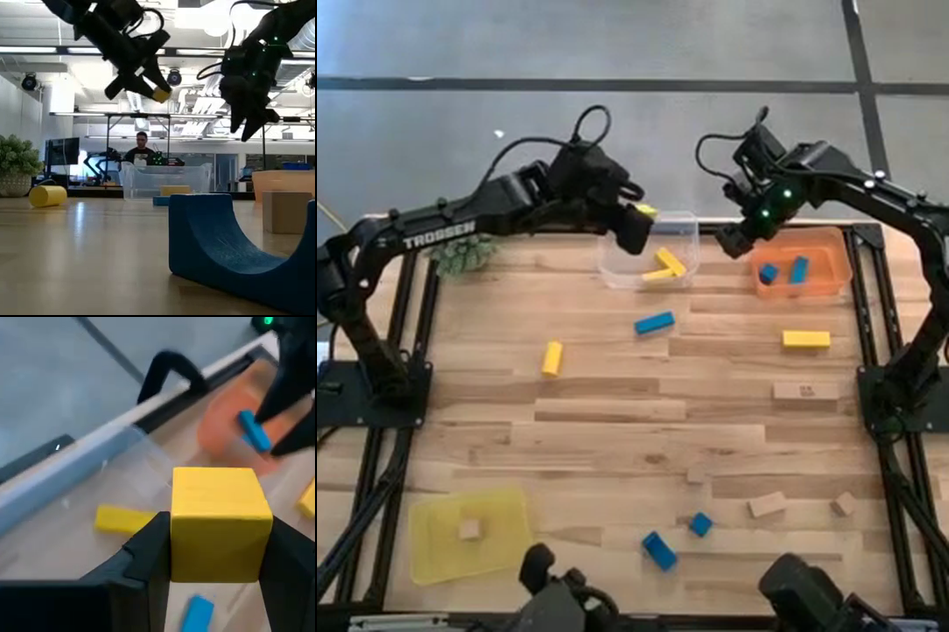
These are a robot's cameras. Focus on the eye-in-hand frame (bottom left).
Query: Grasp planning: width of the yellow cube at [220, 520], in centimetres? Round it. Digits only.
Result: 3
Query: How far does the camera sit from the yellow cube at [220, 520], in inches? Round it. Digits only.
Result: 3
